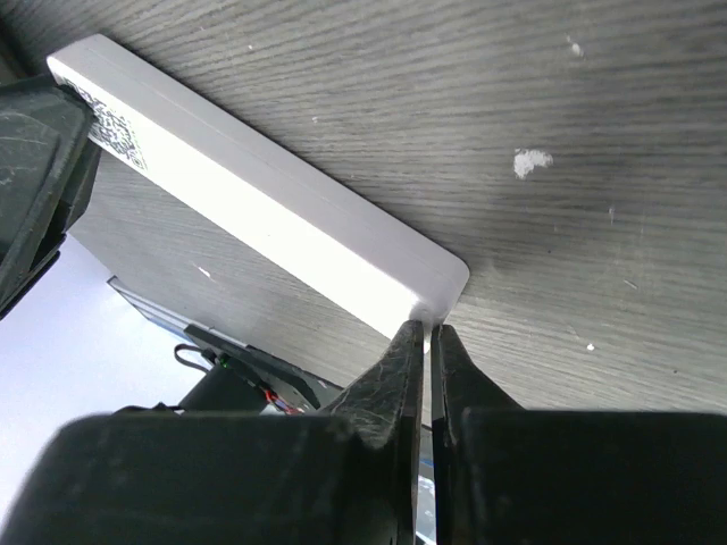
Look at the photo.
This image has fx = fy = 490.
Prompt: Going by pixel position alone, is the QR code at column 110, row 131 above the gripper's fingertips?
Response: Yes.

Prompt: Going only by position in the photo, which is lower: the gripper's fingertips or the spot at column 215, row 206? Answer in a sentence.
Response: In the photo, the gripper's fingertips appear lower than the spot at column 215, row 206.

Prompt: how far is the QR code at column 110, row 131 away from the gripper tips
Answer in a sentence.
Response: The gap from the gripper tips to the QR code at column 110, row 131 is around 0.125 m.

